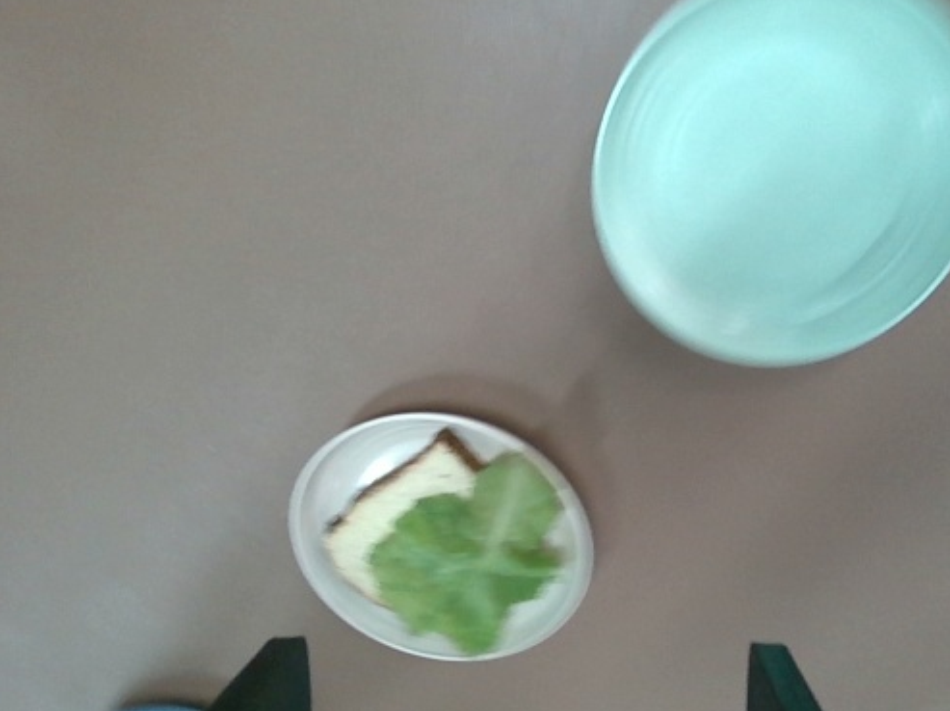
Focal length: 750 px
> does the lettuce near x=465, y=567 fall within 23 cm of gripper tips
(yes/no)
No.
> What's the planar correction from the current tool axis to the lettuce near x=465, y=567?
Left by 6.7 cm and down by 10.2 cm.
